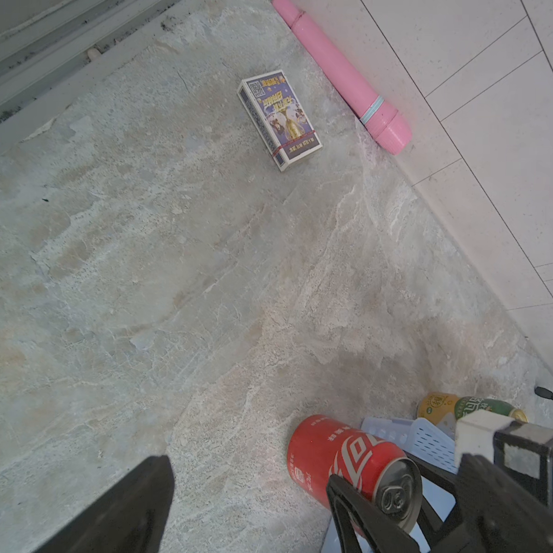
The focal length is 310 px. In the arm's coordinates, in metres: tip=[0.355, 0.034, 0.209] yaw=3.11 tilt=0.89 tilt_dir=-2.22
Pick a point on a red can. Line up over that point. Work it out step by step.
Red can: pixel (331, 448)
Going straight down, the gripper lands at: (175, 402)
Offset right in the image ≈ 0.104 m
Offset up in the image ≈ -0.034 m
Image right, in the arm's axes = (cos(yaw), sin(yaw)) = (cos(3.11), sin(3.11)) = (-1.000, 0.032)
Image up, in the arm's axes = (-sin(yaw), cos(yaw)) = (-0.032, -1.000)
Move = offset right · image right + offset up · image up = 0.104 · (-1.000, 0.032) + (-0.034) · (-0.032, -1.000) = (-0.103, 0.037) m
Goal = tip + move = (0.355, 0.034) + (-0.103, 0.037) = (0.252, 0.071) m
Distance to move = √((-0.103)² + 0.037²) = 0.109 m
Already lined up (within 0.02 m)? 0.109 ≥ 0.02, so no
